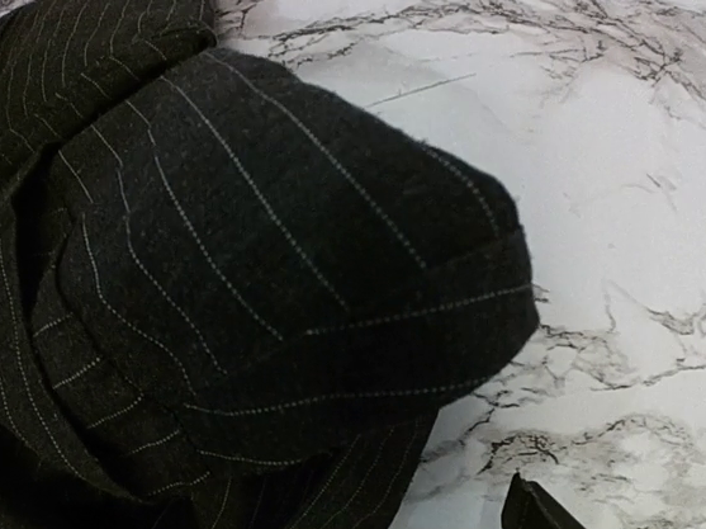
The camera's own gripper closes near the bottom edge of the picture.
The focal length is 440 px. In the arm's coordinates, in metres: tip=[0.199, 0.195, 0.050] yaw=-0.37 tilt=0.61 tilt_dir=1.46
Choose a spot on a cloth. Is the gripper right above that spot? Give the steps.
Cloth: pixel (224, 291)
Going straight down, the gripper lands at: (358, 486)
Offset right in the picture ≈ -0.012 m
Offset up in the picture ≈ 0.049 m
Picture right, in the arm's axes = (cos(yaw), sin(yaw)) = (cos(-0.37), sin(-0.37)) = (0.932, -0.362)
Picture up, in the arm's axes = (-sin(yaw), cos(yaw)) = (0.362, 0.932)
Move = offset right × picture right + offset up × picture up = -0.012 × (0.932, -0.362) + 0.049 × (0.362, 0.932) = (0.007, 0.050) m
Target = tip + move = (0.199, 0.195) + (0.007, 0.050) = (0.206, 0.245) m
Length of the move = √(0.007² + 0.050²) = 0.050 m
Lined up (within 0.02 m)? 0.050 ≥ 0.02, so no
